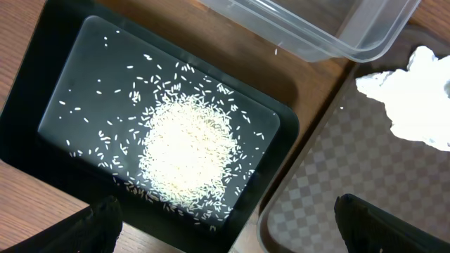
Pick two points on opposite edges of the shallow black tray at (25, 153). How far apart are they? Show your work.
Actual span ≈ 27.5 cm
Edge pixels: (21, 67), (265, 189)
Span in the image = √((265 − 21)² + (189 − 67)²) = 273 px
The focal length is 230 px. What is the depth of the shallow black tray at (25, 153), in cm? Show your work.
Depth = focal length × actual span / span in the image = 230 × 27.5 / 273 = 23.2 cm
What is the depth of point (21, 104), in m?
0.235
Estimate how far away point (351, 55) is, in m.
0.161
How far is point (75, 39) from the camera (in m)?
0.251
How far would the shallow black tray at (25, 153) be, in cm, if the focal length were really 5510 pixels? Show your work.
Depth = focal length × actual span / span in the image = 5510 × 27.5 / 273 = 555.0 cm
